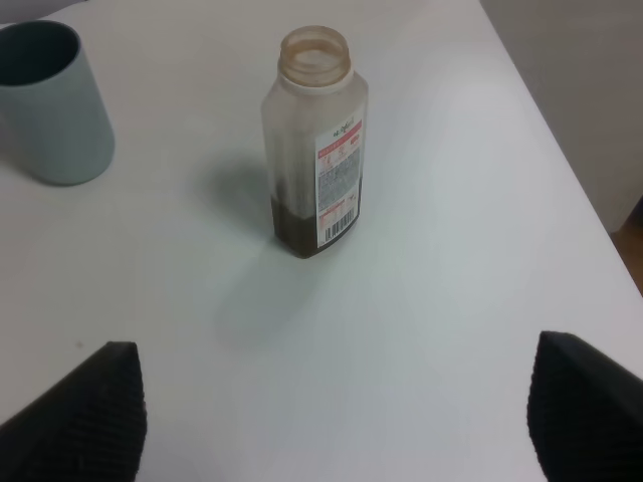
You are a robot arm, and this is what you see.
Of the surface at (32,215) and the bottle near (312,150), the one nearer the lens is the bottle near (312,150).
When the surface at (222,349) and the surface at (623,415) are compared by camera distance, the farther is the surface at (222,349).
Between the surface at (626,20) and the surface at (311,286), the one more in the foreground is the surface at (311,286).
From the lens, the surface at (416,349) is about 38 cm away.
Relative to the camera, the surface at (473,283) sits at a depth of 42 cm.
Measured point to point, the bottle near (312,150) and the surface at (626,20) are 65 cm apart.
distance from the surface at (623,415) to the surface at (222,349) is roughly 31 cm
